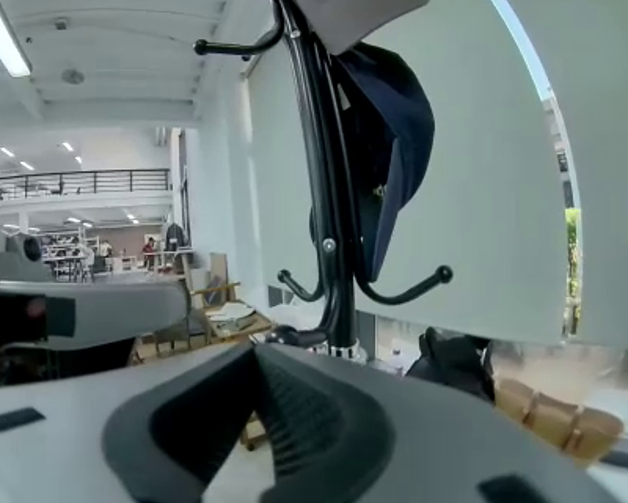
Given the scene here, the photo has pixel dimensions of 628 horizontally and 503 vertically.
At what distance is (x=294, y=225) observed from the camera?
1422mm

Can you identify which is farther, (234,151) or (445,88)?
(234,151)

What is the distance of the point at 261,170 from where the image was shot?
1687 millimetres

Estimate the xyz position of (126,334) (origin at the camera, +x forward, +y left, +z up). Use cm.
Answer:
(9.0, 8.8, -4.3)

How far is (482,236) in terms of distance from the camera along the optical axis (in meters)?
0.637

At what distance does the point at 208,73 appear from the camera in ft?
6.011

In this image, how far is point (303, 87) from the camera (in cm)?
22.1

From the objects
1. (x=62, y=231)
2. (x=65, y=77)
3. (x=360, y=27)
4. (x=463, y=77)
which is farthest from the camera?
(x=62, y=231)

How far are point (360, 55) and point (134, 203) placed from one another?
4.383m

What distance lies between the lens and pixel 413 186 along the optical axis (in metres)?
0.227

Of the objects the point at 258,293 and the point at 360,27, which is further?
the point at 258,293

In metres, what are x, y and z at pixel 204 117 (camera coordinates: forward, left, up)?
(2.218, 1.180, 1.517)

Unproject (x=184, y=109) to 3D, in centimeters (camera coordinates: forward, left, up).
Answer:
(230.1, 152.4, 174.6)

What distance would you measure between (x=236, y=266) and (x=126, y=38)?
2187 millimetres

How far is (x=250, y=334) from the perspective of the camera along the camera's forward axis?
3.618 ft

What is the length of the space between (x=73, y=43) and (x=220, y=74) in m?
1.360

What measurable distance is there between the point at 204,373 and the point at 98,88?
3.100 m

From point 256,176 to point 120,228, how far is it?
3291 mm

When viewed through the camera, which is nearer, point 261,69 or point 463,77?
point 463,77

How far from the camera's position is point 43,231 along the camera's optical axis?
8.830ft

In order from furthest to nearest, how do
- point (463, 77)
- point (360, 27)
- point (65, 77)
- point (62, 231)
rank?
point (62, 231) → point (65, 77) → point (463, 77) → point (360, 27)

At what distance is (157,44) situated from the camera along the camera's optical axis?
4.336ft

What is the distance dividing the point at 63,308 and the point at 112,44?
99.59 inches
